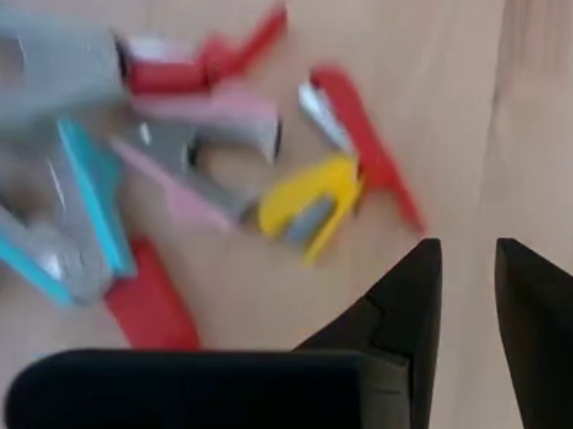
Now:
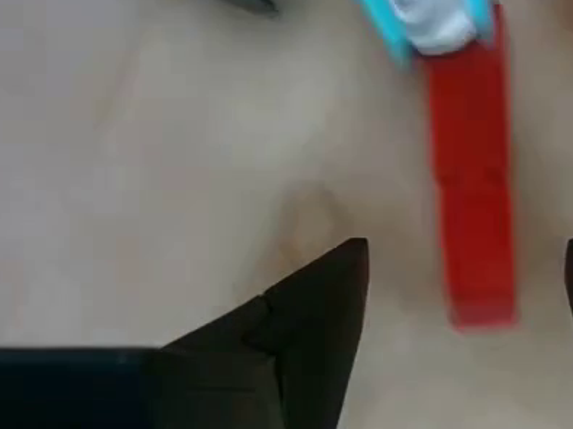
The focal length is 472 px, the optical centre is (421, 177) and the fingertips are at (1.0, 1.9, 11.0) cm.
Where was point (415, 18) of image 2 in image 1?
[77, 280]
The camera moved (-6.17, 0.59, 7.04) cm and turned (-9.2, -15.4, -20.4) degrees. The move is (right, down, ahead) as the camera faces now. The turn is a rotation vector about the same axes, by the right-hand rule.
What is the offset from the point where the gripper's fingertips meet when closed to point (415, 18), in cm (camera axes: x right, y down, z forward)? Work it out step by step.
Match in image 1: (77, 280)
Lens distortion: small
With the camera's turn undone = (77, 280) rotated by (9.2, 15.4, 20.4) degrees = (242, 108)
Disparity in x = 242 - 415 = -173 px
Pixels from centre = 242 - 421 = -179 px
Depth = (focal length × move right - pixels from centre × move ahead) / disparity = (472 × (-6.17) - (-179) × 7.04) / (-173) = (-2912.24 - (-1260.16)) / (-173) = -1652.08 / (-173) = 9.5 cm
Right of the camera = (x - centre x) × depth / focal length = (415 - 421) × 9.5 / 472 = -0.1 cm
Down from the camera = (y - centre y) × depth / focal length = (18 - 177) × 9.5 / 472 = -3.2 cm
From the fingertips = (right, down, depth) - fingertips = (-0.1, -3.2, 9.5) - (1.0, 1.9, 11.0) = (-1.1, -5.1, -1.5) cm
Between the fingers? no
